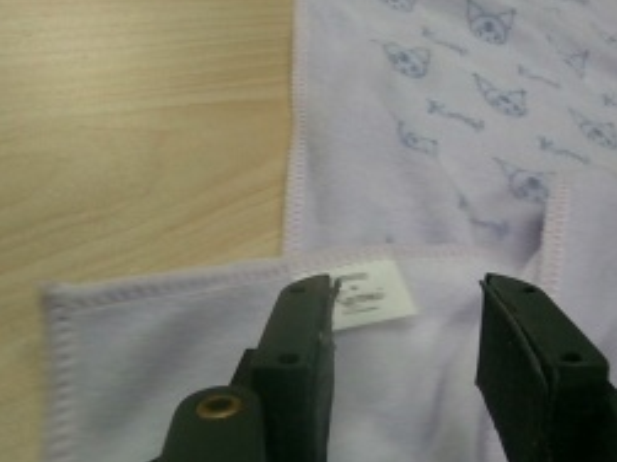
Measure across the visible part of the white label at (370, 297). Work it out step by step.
Actual size ≈ 2.0 cm
Endpoints: (364, 263), (376, 324)
Size in the image = √((376 − 364)² + (324 − 263)²) = 62 px
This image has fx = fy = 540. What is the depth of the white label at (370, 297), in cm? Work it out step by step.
Distance = focal length × actual size ÷ size in the image = 540 × 2.0 ÷ 62 = 17.4 cm
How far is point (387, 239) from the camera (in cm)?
17.5
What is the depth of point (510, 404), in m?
0.084
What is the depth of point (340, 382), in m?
0.145
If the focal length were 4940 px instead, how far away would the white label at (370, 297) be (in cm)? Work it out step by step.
Distance = focal length × actual size ÷ size in the image = 4940 × 2.0 ÷ 62 = 159.4 cm
